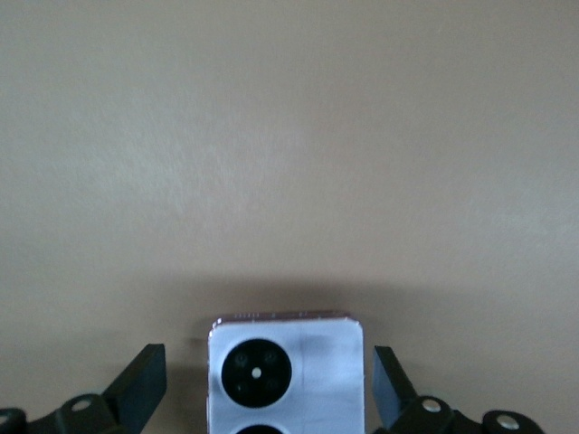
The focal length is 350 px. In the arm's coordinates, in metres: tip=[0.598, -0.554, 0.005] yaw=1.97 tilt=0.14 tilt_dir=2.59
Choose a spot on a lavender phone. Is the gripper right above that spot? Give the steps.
Lavender phone: at (288, 374)
Spot straight below the gripper: (270, 353)
Error right in the image ≈ 0.007 m
Error up in the image ≈ 0.000 m
Image right, in the arm's axes = (cos(yaw), sin(yaw)) = (cos(1.97), sin(1.97)) = (-0.389, 0.921)
Image up, in the arm's axes = (-sin(yaw), cos(yaw)) = (-0.921, -0.389)
Move = error right * image right + error up * image up = 0.007 * (-0.389, 0.921) + 0.000 * (-0.921, -0.389) = (-0.003, 0.006) m
Goal = tip + move = (0.598, -0.554) + (-0.003, 0.006) = (0.595, -0.548) m
Length of the move = sqrt((-0.003)^2 + 0.006^2) = 0.007 m
Lined up (within 0.02 m)? 0.007 < 0.02, so yes
